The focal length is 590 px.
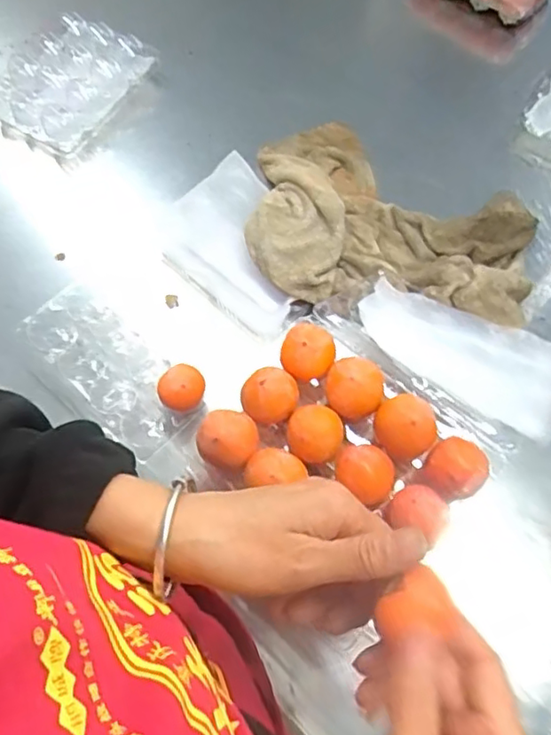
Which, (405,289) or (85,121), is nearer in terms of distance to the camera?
(405,289)

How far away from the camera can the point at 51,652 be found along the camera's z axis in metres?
0.209

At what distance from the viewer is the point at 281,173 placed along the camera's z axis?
2.230ft

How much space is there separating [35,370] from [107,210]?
220 mm

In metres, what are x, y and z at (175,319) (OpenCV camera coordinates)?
(-0.108, -0.052, 0.640)

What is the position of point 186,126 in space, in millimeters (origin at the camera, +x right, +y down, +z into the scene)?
(-116, -315, 756)

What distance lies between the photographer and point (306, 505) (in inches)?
12.30

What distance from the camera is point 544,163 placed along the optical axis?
744 mm

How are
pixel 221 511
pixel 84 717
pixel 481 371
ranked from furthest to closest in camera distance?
pixel 481 371 > pixel 221 511 > pixel 84 717

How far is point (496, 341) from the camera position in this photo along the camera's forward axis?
0.566 meters

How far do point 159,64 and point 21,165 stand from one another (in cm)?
22.8

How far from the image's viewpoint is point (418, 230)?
0.665 m

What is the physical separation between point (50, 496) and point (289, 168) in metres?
0.500

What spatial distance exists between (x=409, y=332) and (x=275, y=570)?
0.323 m

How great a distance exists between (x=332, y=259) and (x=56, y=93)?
0.415m

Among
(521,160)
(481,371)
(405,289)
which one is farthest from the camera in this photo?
(521,160)

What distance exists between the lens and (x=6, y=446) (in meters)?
0.307

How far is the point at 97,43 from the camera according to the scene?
77.0 cm

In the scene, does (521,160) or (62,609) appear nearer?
(62,609)

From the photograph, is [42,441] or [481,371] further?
[481,371]

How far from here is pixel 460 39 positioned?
876 millimetres

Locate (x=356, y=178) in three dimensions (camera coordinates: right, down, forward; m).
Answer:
(0.099, -0.231, 0.713)

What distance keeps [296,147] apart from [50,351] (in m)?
0.387
